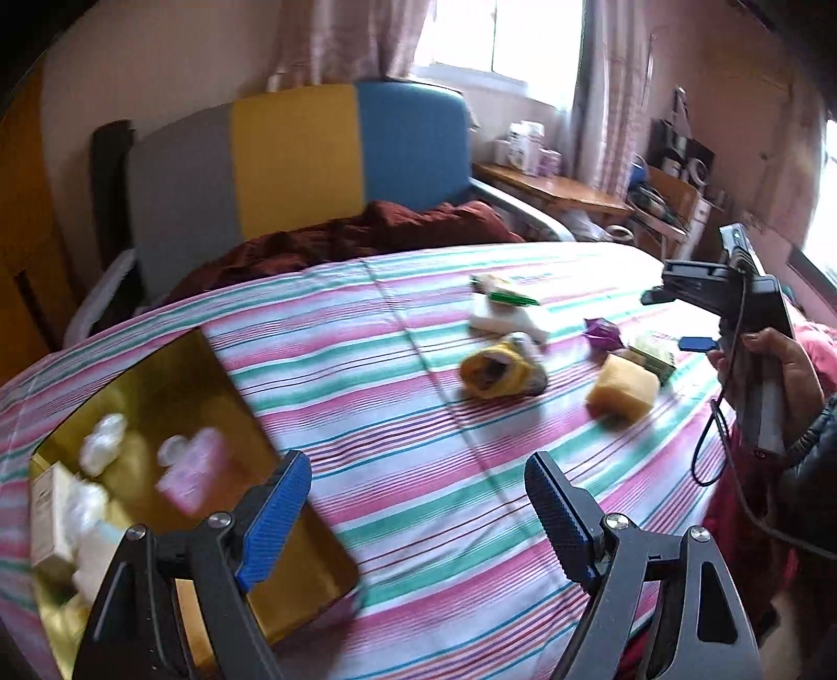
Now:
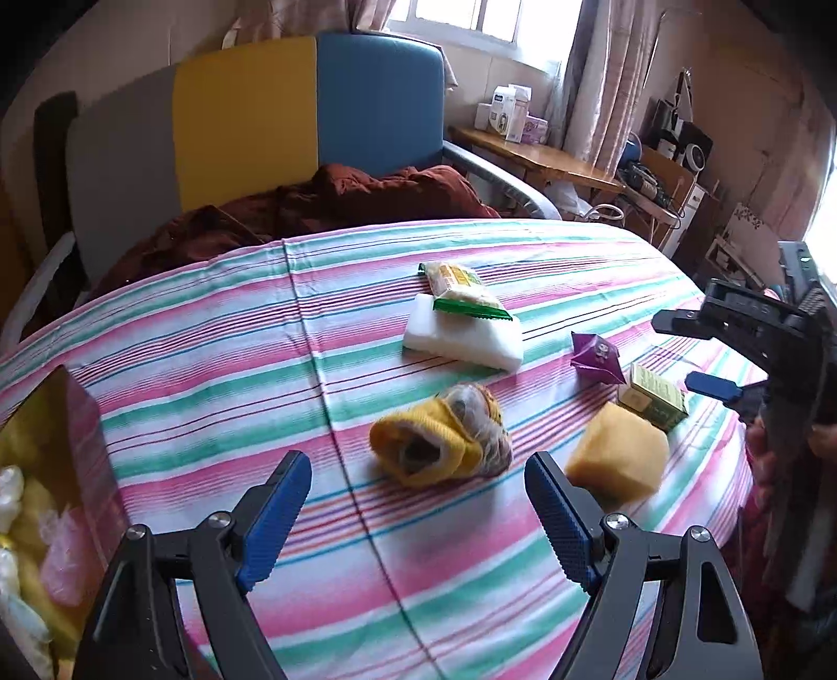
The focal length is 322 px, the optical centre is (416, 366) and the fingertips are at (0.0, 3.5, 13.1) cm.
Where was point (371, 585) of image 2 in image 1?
[465, 461]
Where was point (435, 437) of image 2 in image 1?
[503, 358]
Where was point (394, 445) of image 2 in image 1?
[476, 373]
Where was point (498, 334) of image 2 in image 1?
[533, 316]
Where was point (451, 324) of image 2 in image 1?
[500, 309]
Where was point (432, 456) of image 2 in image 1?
[501, 371]
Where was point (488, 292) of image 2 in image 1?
[524, 290]
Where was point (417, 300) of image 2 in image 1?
[474, 297]
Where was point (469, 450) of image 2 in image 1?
[523, 366]
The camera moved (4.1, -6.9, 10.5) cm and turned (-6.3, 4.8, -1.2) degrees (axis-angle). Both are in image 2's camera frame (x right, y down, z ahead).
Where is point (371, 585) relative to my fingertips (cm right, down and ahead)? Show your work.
Same point in image 1: (465, 461)
Lens distortion: too large to triangulate
Depth by eye: about 14.0 cm
Right of the camera: about -2.4 cm
Down from the camera: about 11.5 cm
Offset = (right, down, depth) - fingertips = (-2.4, 11.5, 14.0) - (0.0, 3.5, 13.1) = (-2.4, 8.0, 0.9) cm
Between the fingers? no
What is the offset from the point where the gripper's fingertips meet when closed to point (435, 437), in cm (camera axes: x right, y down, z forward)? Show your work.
Same point in image 1: (503, 358)
Lens distortion: small
Without the rotation = (503, 358) rotated by (6.3, -4.8, 1.2) degrees = (476, 324)
Parallax in y = 324 - 437 = -113 px
Pixels from centre = 324 - 366 = -42 px
Depth = (focal length * move down - pixels from centre * move ahead) / parallax = (322 * (-6.9) - (-42) * 10.5) / (-113) = (-2221.8 - (-441)) / (-113) = -1780.8 / (-113) = 15.8 cm
Right of the camera = (x - centre x) * depth / focal length = (435 - 416) * 15.8 / 322 = 0.9 cm
Down from the camera = (y - centre y) * depth / focal length = (437 - 366) * 15.8 / 322 = 3.5 cm
Offset = (right, down, depth) - fingertips = (0.9, 3.5, 15.8) - (0.0, 3.5, 13.1) = (0.9, 0.0, 2.7) cm
Between the fingers? no
